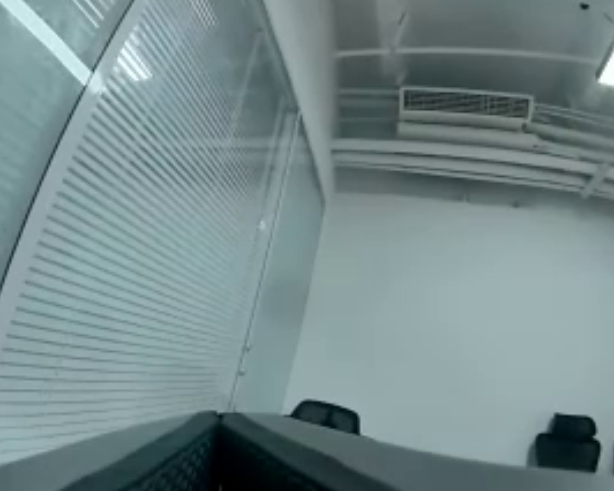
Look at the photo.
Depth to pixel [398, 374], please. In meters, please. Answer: 2.27
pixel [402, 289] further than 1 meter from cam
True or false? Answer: True
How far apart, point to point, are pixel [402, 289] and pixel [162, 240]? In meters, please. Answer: 2.01
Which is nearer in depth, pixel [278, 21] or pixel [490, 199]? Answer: pixel [278, 21]
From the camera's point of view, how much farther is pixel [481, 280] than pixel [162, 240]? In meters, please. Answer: 1.72
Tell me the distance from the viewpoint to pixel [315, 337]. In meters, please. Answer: 2.35
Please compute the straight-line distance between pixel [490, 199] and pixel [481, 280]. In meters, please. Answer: 0.66
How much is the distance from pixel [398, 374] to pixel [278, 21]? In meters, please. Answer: 2.12
